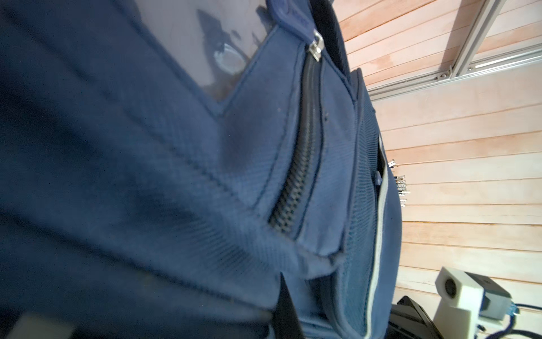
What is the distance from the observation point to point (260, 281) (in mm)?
76

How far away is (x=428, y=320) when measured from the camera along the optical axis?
0.805 ft

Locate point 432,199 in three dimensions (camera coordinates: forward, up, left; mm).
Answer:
(628, -76, -553)

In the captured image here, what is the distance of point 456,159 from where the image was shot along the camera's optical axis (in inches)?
24.01

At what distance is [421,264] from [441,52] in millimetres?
619

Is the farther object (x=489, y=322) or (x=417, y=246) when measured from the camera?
(x=417, y=246)

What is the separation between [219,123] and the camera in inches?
2.13

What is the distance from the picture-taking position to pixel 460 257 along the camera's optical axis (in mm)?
577

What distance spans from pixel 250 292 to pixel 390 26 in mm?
665

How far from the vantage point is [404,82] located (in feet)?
2.23

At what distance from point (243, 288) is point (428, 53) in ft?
2.63

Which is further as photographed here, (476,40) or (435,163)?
(435,163)

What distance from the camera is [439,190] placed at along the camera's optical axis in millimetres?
622

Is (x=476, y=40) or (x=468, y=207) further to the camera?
(x=468, y=207)

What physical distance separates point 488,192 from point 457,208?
0.09 meters

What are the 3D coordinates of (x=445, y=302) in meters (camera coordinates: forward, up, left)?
(0.216, -0.136, -0.206)

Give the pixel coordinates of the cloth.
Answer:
(175, 175)

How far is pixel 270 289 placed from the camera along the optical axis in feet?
0.25
